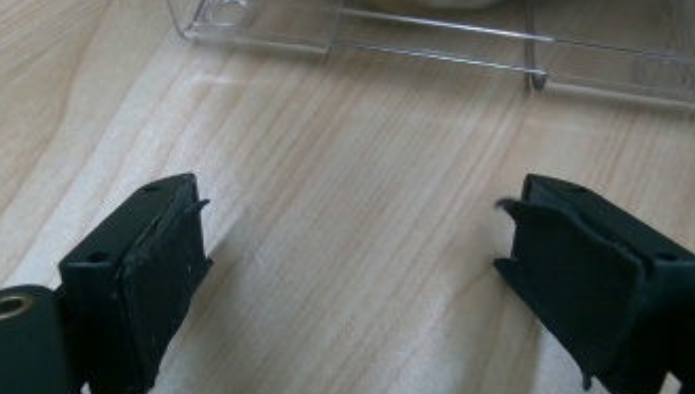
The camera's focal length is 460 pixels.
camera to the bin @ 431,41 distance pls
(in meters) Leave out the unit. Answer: 0.138
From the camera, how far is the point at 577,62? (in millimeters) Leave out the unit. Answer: 137
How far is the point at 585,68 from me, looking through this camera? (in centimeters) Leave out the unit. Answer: 13.6
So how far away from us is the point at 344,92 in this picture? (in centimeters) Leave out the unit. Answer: 12.8
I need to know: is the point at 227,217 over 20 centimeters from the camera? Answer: no
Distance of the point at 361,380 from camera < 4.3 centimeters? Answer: no
